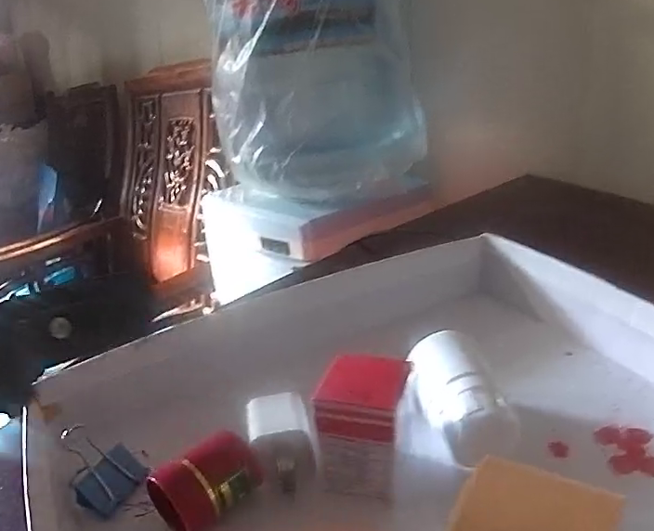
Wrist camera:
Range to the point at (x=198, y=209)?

Around 117.3 centimetres.

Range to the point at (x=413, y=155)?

Around 75.7 centimetres.

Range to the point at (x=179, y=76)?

Around 118.9 centimetres.

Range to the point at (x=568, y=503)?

Around 14.3 centimetres.

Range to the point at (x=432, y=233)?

Around 50.3 centimetres.

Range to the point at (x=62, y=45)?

Around 176.9 centimetres.

